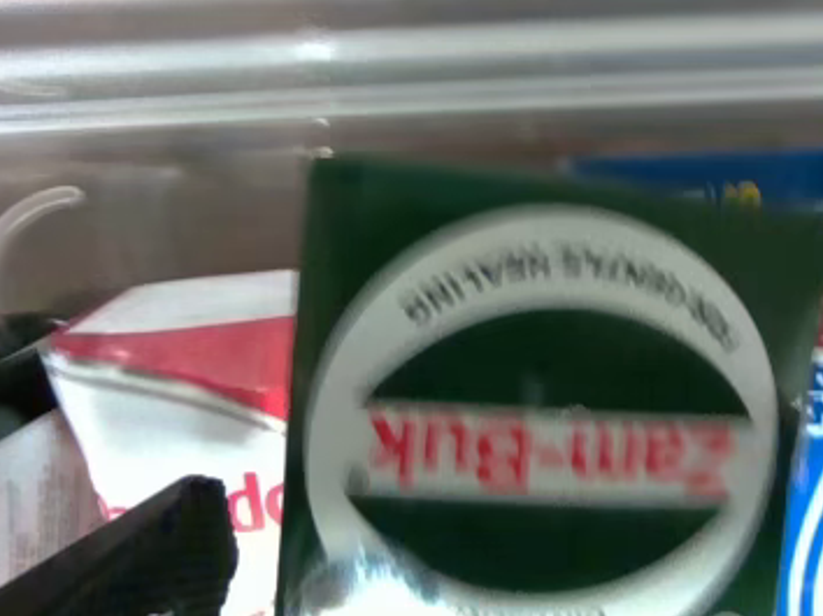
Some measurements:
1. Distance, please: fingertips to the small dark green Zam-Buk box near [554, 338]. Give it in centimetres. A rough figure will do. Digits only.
3
